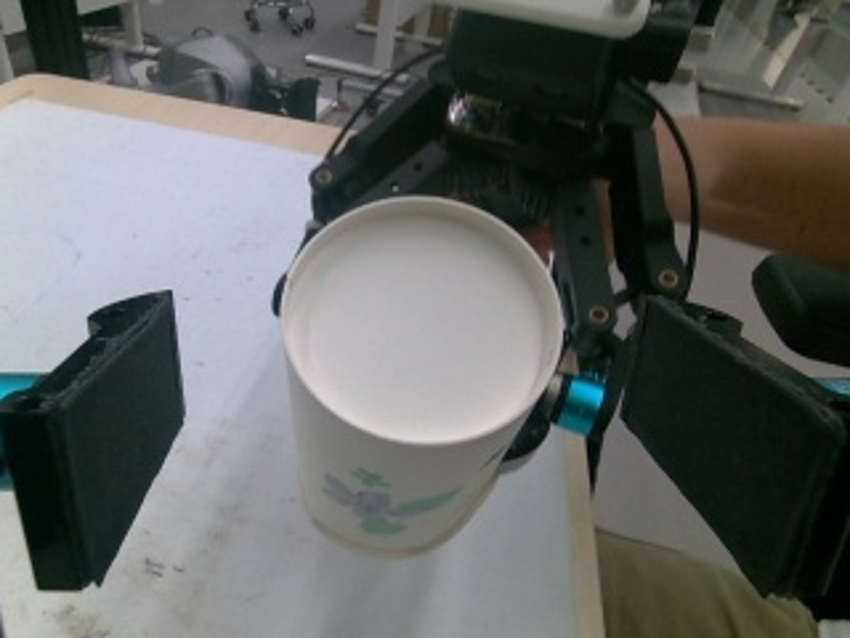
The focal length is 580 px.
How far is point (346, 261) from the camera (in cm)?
11.9
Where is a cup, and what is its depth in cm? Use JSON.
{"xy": [423, 309], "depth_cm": 11.5}
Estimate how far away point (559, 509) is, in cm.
26.3
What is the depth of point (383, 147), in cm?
18.9
